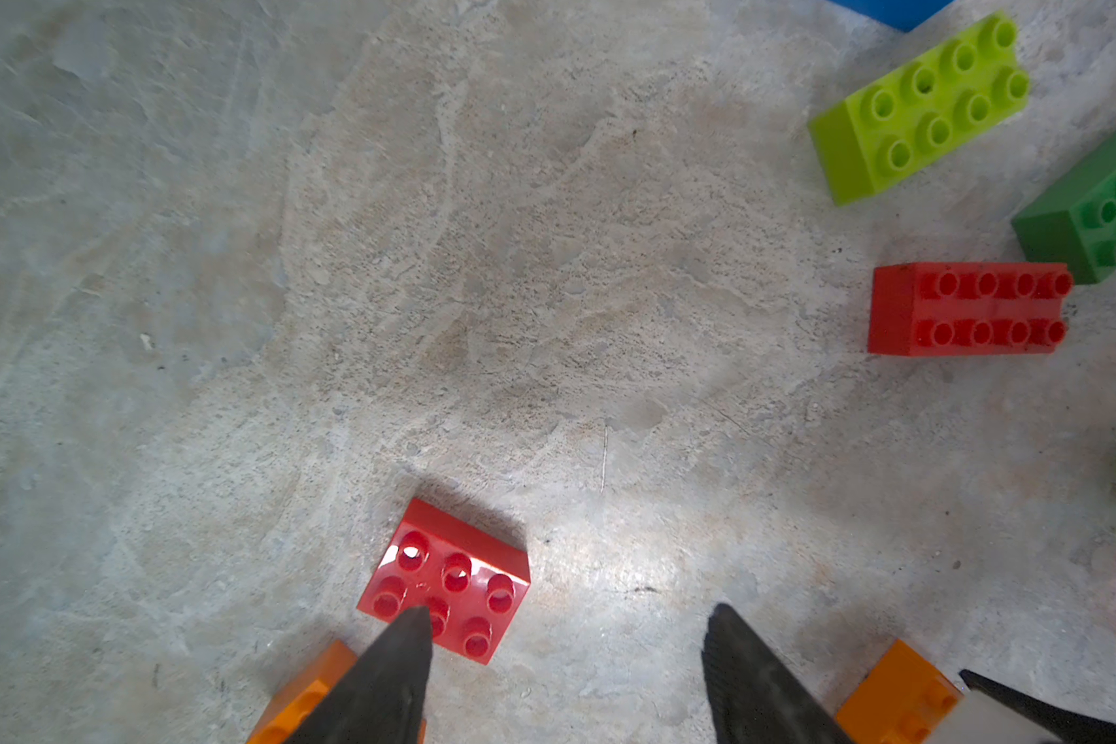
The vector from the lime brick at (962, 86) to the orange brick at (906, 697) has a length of 21.6cm.
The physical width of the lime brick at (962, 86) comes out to 3.0cm.
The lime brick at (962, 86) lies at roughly 14.6cm from the camera.
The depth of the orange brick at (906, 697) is 17.8cm.
